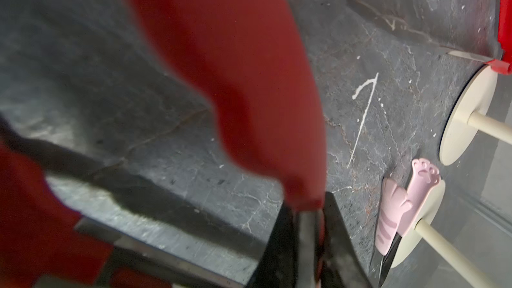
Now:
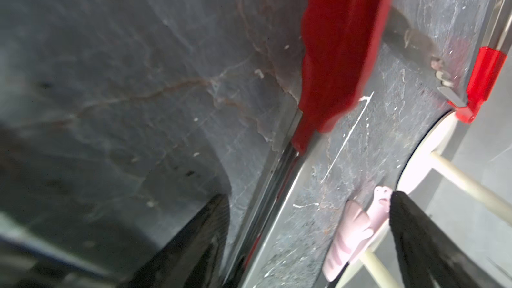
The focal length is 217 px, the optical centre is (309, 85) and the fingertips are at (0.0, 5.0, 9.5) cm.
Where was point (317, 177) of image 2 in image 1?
[342, 163]
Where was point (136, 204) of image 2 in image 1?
[186, 212]
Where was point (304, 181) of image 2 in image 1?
[328, 169]
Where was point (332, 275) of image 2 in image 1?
[384, 249]
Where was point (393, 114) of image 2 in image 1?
[409, 87]
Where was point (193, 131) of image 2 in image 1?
[213, 149]
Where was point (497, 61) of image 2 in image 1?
out of view
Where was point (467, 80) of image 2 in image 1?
[496, 29]
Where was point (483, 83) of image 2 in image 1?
out of view
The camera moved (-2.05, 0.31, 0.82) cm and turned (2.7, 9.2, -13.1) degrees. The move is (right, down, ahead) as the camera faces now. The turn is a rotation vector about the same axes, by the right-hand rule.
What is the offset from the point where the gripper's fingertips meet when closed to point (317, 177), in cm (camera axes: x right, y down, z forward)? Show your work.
Match in image 1: (342, 163)
Lens distortion: small
Corrected for the turn = (342, 163) rotated by (-2.7, -9.2, 13.1) degrees = (288, 176)
Parallax in x = 288 - 317 = -29 px
Pixels from centre = 288 - 309 = -21 px
Depth = (focal length * move right - pixels from centre * move ahead) / parallax = (217 * (-2.05) - (-21) * 0.82) / (-29) = (-444.85 - (-17.22)) / (-29) = -427.63 / (-29) = 14.7 cm
Right of the camera: about 0.6 cm
Down from the camera: about 5.9 cm
Offset = (right, down, depth) - fingertips = (0.6, 5.9, 14.7) - (0.0, 5.0, 9.5) = (0.6, 0.9, 5.2) cm
Between the fingers? no
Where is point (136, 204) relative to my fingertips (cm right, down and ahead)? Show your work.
Match in image 1: (186, 212)
Lens distortion: small, but non-square pixels can throw off triangulation
Estimated depth: about 7.6 cm
Right of the camera: about -6.1 cm
Down from the camera: about 3.9 cm
Offset = (right, down, depth) - fingertips = (-6.1, 3.9, 7.6) - (0.0, 5.0, 9.5) = (-6.1, -1.1, -1.9) cm
Between the fingers? no
